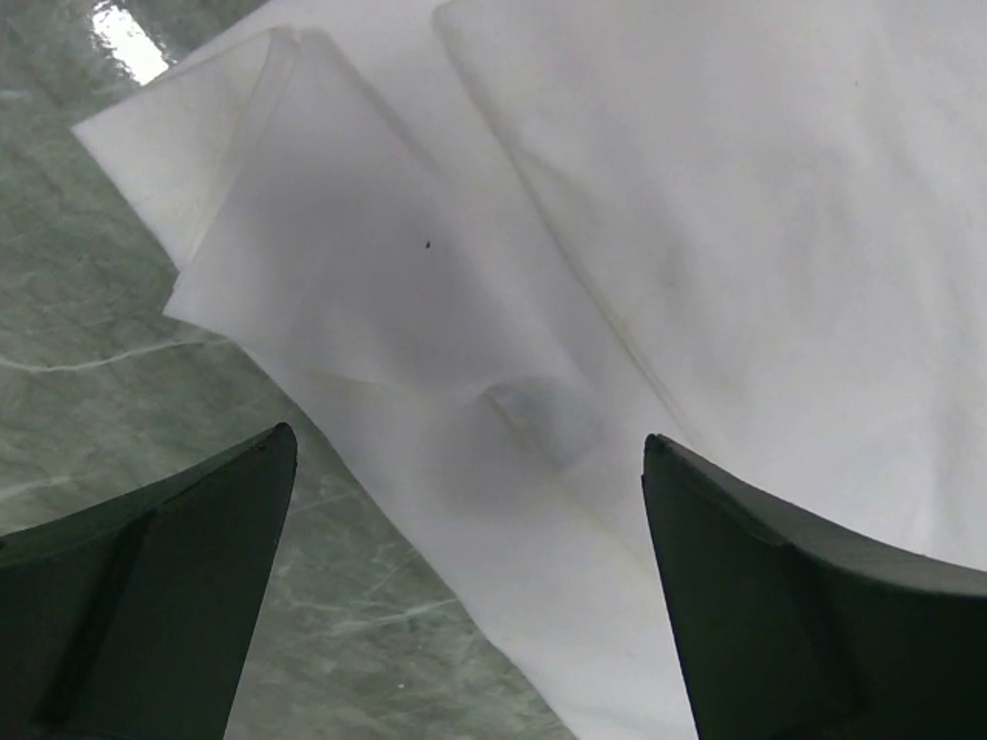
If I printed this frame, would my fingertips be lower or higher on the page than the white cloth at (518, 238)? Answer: lower
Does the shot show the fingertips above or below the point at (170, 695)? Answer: above
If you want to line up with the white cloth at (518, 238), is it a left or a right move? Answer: right
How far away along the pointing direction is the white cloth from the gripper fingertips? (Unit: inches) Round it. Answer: 2 inches
